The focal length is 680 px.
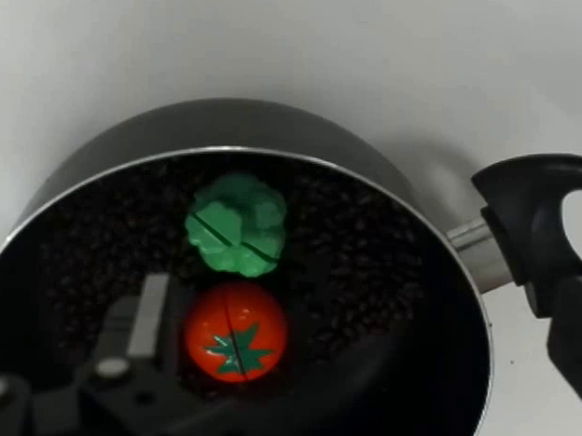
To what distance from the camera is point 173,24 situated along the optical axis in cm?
34.5

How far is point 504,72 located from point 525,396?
0.22 meters

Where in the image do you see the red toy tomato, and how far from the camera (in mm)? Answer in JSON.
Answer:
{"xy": [234, 331], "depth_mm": 373}

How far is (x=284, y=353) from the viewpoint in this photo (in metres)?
0.43

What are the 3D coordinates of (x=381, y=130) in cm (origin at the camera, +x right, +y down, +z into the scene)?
(4.9, -4.8, 37.8)

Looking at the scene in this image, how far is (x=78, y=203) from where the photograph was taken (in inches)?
14.50

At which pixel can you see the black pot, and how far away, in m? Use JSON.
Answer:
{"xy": [224, 124], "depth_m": 0.302}

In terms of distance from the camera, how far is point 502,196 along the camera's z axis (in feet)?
0.94

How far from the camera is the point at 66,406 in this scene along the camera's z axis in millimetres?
109

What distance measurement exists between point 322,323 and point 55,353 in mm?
163

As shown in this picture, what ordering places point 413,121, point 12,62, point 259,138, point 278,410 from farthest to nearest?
1. point 278,410
2. point 413,121
3. point 12,62
4. point 259,138

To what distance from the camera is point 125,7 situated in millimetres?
339

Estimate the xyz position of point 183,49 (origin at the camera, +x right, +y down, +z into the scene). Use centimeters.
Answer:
(-5.6, -8.7, 35.1)

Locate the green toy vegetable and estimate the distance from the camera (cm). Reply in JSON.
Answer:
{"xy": [239, 223], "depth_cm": 32.2}

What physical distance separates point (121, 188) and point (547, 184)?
0.21 meters

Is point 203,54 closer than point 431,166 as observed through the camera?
Yes

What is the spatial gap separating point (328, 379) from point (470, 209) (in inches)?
5.38

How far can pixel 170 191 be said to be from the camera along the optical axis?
371 mm

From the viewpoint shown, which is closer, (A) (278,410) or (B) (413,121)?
(B) (413,121)

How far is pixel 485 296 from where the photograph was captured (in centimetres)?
43.1
